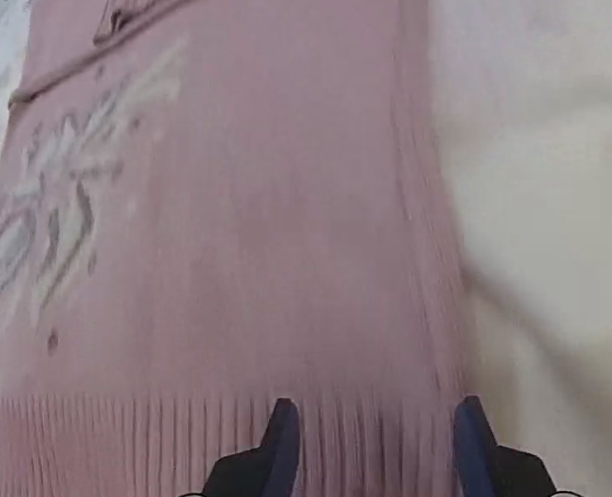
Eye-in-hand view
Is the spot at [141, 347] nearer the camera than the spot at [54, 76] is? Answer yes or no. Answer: Yes
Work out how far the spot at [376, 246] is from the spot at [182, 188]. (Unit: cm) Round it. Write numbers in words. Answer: Twelve centimetres
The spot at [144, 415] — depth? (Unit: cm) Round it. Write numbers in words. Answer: Twenty-four centimetres
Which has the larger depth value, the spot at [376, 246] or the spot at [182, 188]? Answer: The spot at [182, 188]
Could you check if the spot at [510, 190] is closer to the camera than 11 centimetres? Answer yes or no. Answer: No
